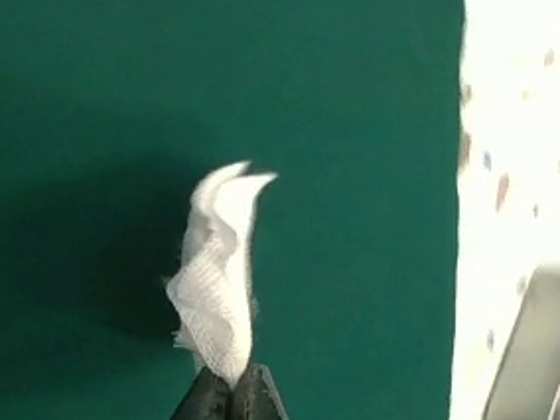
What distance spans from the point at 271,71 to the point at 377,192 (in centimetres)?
6.3

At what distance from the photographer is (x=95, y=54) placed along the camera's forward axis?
0.548ft

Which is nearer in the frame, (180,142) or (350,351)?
(180,142)

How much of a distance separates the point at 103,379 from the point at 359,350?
4.01 inches

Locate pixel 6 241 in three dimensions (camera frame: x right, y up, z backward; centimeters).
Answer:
(-5.7, -0.7, -15.9)

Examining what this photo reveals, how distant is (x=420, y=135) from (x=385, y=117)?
0.022m

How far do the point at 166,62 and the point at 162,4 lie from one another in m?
0.013

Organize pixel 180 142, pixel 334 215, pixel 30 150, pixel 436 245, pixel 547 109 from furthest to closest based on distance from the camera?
pixel 547 109 → pixel 436 245 → pixel 334 215 → pixel 180 142 → pixel 30 150

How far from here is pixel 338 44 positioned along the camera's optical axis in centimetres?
22.2

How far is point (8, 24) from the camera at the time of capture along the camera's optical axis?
15.2 centimetres

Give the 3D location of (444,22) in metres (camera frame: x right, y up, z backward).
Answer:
(0.055, 0.062, -0.258)

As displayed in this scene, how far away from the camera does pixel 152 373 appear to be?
19.4 cm

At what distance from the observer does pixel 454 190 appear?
282 mm

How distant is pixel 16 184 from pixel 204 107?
52mm

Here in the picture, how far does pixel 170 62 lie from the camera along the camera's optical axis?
0.594ft

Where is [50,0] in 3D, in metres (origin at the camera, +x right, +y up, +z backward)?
(-0.046, 0.042, -0.157)

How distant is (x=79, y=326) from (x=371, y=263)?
109mm

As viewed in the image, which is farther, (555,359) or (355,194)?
(555,359)

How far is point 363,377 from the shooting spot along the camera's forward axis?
0.263 m

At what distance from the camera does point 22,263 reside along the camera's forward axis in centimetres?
16.3

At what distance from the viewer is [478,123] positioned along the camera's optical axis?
0.295m

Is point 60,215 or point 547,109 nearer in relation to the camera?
point 60,215

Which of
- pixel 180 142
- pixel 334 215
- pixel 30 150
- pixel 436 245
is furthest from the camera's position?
pixel 436 245
